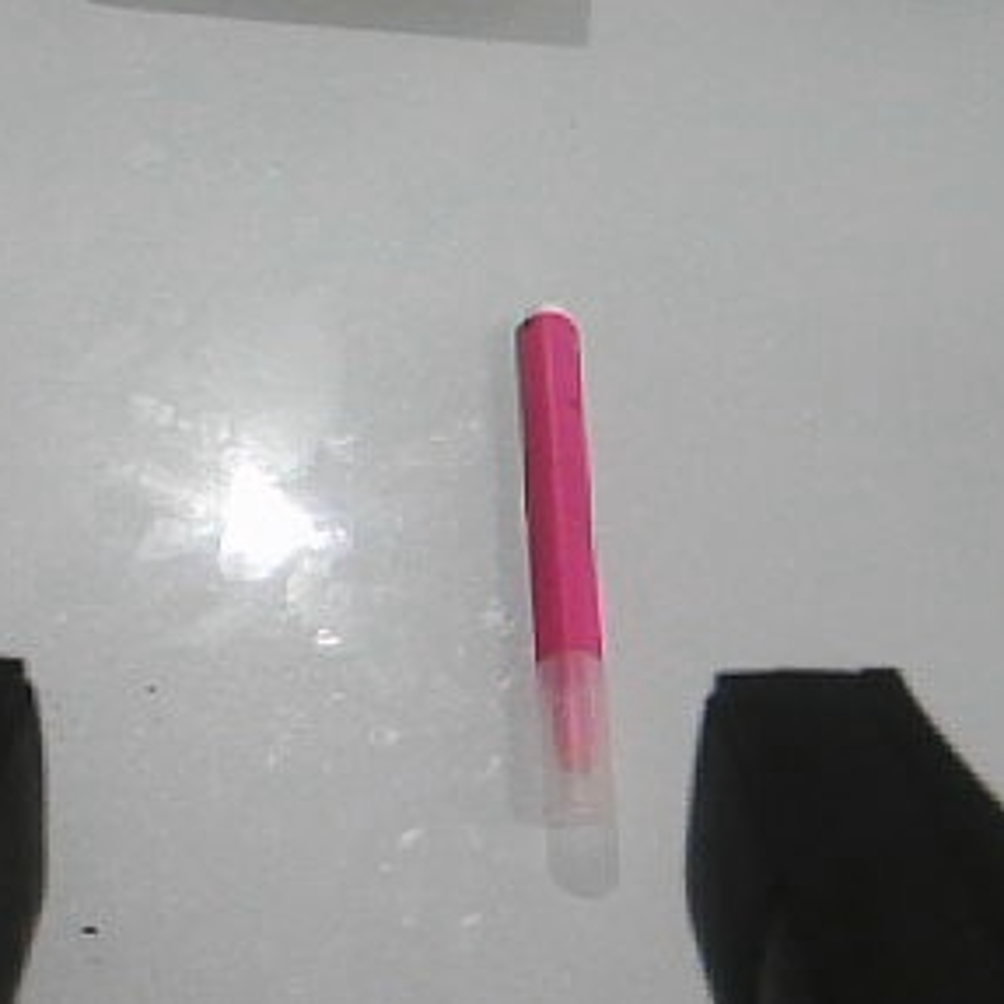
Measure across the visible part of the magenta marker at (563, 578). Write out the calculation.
Real size ≈ 12.4 cm
Edges: (543, 309), (582, 818)
Apparent size = √((582 − 543)² + (818 − 309)²) = 510 px
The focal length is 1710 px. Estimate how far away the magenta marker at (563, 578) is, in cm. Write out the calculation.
Depth = focal length × real size / apparent size = 1710 × 12.4 / 510 = 41.6 cm
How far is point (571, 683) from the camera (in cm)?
38.5
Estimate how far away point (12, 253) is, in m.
0.46
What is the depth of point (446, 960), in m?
0.36
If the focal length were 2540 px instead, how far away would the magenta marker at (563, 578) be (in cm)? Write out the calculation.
Depth = focal length × real size / apparent size = 2540 × 12.4 / 510 = 61.8 cm
